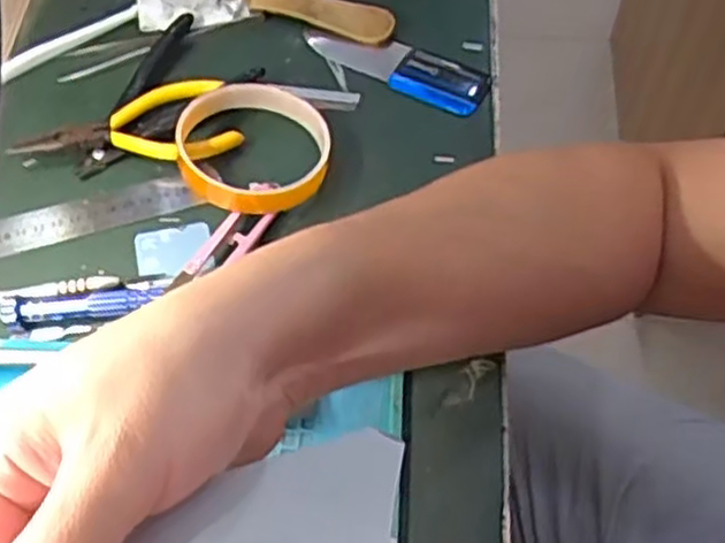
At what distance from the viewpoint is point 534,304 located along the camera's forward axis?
0.34 meters

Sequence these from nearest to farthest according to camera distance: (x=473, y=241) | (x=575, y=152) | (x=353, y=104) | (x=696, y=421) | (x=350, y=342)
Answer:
(x=350, y=342), (x=473, y=241), (x=575, y=152), (x=353, y=104), (x=696, y=421)

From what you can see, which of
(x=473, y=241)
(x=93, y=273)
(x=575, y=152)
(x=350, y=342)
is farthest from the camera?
(x=93, y=273)

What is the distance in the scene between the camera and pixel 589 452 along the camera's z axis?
613 mm

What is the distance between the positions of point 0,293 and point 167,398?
0.789ft

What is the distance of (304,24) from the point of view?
0.51 metres

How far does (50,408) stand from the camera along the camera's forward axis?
0.22 meters

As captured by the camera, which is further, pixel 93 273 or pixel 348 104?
pixel 348 104

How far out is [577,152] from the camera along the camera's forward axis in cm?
36.9

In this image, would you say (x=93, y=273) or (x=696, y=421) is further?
(x=696, y=421)

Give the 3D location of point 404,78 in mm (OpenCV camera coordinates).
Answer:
(24, -112, 482)

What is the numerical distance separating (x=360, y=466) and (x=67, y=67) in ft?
1.23

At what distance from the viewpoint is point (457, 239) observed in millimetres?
304

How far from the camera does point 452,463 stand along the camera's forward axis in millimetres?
367

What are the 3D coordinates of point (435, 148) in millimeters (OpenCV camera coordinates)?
(40, -67, 458)

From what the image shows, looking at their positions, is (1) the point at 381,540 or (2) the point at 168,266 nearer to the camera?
(1) the point at 381,540

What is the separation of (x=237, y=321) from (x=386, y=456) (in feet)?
0.19

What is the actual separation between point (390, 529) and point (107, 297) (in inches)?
9.36

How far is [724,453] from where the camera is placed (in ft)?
2.00

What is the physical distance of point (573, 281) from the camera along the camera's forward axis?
343mm

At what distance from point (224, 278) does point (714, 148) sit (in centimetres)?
25.1

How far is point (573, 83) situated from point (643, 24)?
0.41 m

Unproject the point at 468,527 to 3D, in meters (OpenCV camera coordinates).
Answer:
(0.045, 0.108, 0.351)
